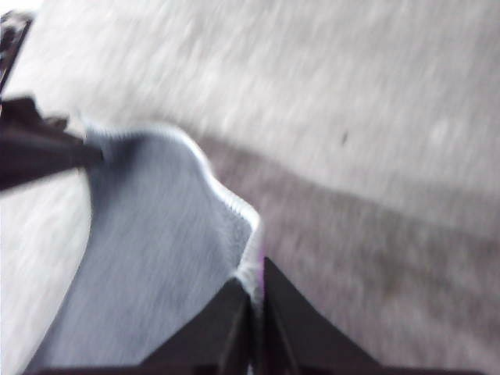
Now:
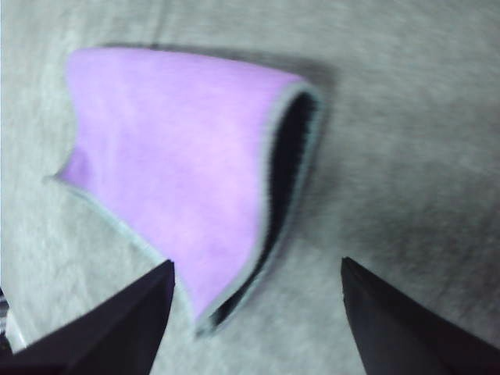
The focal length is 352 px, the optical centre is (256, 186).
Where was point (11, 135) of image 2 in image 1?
out of view
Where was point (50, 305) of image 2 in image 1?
out of view
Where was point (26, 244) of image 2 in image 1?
out of view
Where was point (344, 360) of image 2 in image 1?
out of view
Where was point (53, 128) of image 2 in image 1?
[18, 289]
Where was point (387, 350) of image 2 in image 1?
on the gripper
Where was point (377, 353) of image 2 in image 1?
on the gripper
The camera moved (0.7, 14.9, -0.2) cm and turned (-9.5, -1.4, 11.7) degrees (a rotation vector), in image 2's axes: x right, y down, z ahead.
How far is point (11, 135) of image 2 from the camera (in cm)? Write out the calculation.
In image 1: out of view, so can't triangulate
Depth by eye ~ 49.9 cm
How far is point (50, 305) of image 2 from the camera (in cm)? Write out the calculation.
In image 1: out of view, so can't triangulate
Depth by eye ~ 37.0 cm
